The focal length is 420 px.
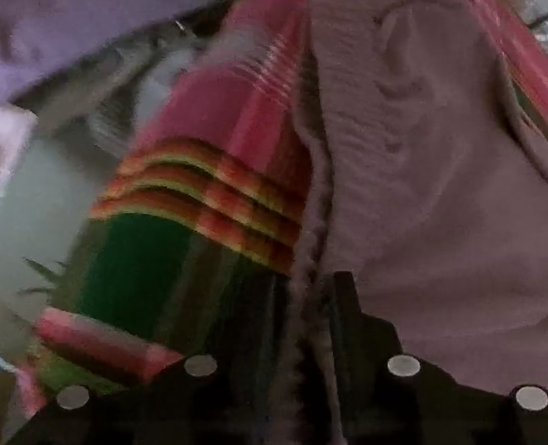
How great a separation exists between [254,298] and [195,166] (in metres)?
0.05

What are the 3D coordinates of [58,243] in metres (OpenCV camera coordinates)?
(-0.122, 0.014, 0.216)

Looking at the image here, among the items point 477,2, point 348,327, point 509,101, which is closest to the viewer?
point 348,327

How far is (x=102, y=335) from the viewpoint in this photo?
11.2cm

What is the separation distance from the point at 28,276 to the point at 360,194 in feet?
0.59

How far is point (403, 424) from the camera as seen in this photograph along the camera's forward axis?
0.228ft

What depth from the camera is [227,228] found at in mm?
137

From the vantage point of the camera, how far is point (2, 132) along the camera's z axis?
0.20 meters

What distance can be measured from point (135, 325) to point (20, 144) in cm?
15.7

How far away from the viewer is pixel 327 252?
0.14 metres

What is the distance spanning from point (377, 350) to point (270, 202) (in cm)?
7.3

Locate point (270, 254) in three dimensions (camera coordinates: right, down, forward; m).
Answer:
(-0.001, 0.011, 0.143)

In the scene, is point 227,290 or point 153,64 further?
point 153,64

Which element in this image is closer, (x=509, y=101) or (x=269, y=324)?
(x=269, y=324)

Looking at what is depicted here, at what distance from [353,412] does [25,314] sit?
0.19 m

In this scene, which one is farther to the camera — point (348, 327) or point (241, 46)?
point (241, 46)

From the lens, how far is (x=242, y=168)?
5.69 inches

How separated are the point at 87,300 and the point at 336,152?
0.320ft

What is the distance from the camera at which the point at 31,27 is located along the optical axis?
0.19m

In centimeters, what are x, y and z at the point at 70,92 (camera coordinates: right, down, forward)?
(-12.6, -7.6, 22.8)

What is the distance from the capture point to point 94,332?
0.369ft

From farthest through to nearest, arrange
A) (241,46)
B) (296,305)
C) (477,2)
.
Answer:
1. (477,2)
2. (241,46)
3. (296,305)

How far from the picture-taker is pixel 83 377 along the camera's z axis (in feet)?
0.35
